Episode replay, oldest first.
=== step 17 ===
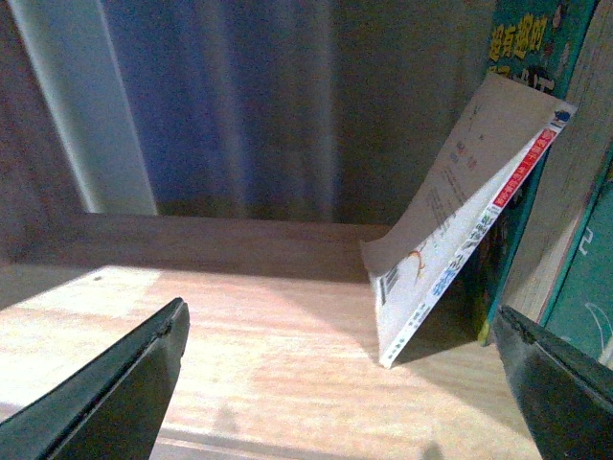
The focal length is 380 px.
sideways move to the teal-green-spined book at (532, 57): 13.5 centimeters to the right
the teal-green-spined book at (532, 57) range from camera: 24.0 centimeters
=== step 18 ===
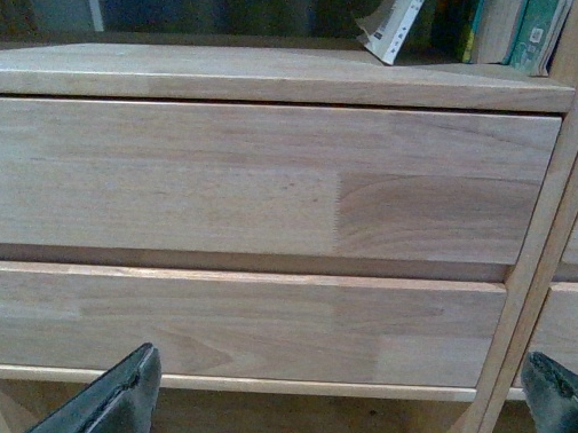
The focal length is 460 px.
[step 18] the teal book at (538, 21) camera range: 36.9 centimeters
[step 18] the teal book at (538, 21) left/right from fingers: 18.7 centimeters to the right
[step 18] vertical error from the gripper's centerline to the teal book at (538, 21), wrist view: 6.0 centimeters up
